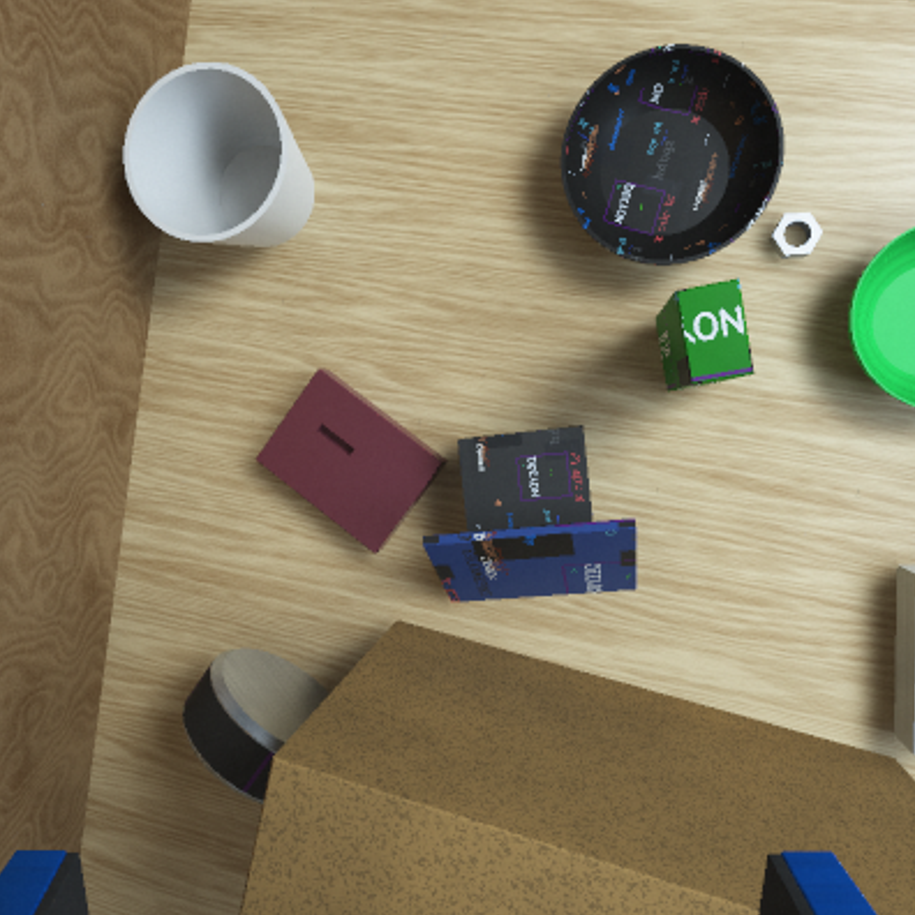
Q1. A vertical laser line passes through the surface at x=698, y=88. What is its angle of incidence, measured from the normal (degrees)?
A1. 46

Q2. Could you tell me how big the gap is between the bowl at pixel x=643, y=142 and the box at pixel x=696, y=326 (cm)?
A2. 2.0

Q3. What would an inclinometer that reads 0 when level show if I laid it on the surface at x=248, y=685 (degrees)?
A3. 90

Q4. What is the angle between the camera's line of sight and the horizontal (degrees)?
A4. 81

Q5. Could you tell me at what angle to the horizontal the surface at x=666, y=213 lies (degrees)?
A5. 0

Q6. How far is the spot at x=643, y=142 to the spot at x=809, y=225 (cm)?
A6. 8.9

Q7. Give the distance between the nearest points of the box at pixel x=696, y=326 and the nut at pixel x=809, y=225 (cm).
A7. 4.2

